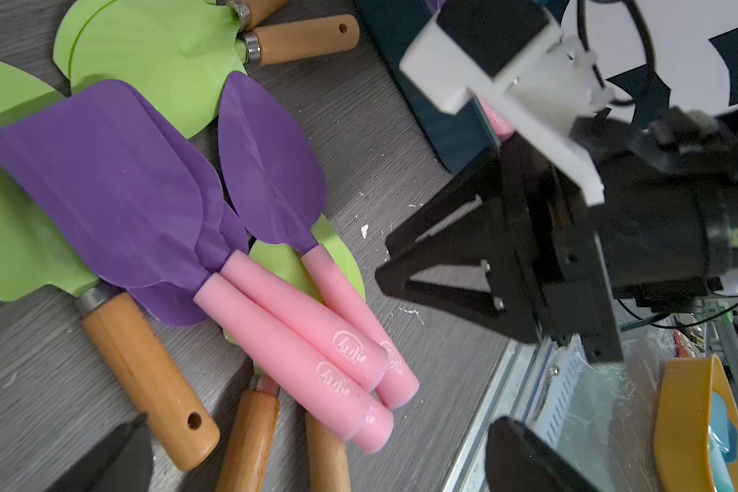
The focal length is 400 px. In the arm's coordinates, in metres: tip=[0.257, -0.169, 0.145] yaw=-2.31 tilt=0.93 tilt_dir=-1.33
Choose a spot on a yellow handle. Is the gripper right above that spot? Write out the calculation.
Yellow handle: pixel (181, 423)
Where the gripper would land: (175, 395)
Gap right in the image ≈ 0.003 m
Gap up in the image ≈ -0.011 m
Image right, in the arm's axes = (cos(yaw), sin(yaw)) = (cos(-2.31), sin(-2.31)) = (-0.674, -0.739)
Image up, in the arm's axes = (-sin(yaw), cos(yaw)) = (0.739, -0.674)
Move = gap right · image right + gap up · image up = 0.003 · (-0.674, -0.739) + (-0.011) · (0.739, -0.674) = (-0.010, 0.005) m
Target = tip + move = (0.257, -0.169) + (-0.010, 0.005) = (0.247, -0.164) m
Distance to move = √((-0.010)² + 0.005²) = 0.011 m
Lined up (within 0.02 m)? 0.011 < 0.02, so yes
